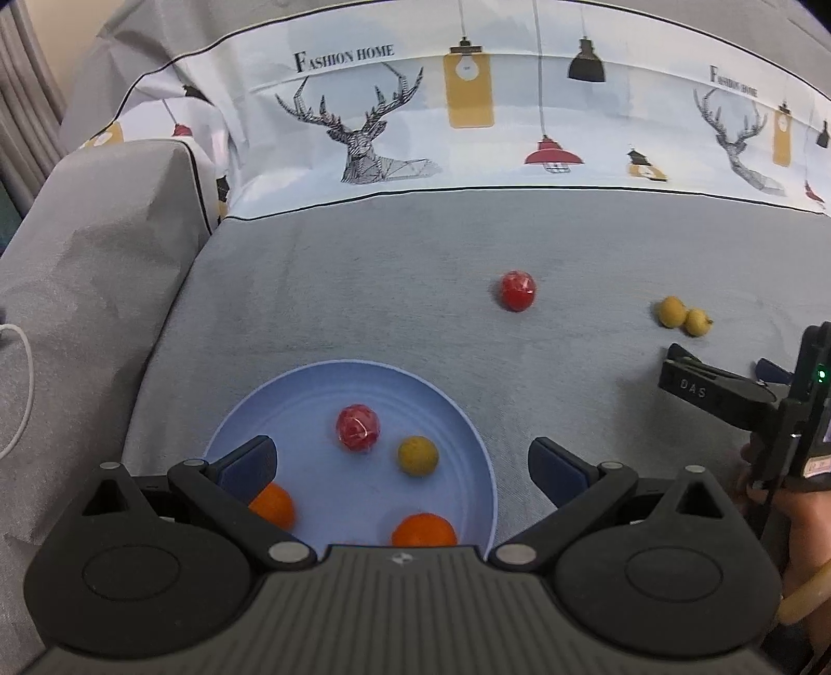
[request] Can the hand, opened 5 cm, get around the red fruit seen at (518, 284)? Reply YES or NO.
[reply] YES
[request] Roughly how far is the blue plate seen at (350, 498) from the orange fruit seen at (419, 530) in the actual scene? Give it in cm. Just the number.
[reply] 5.8
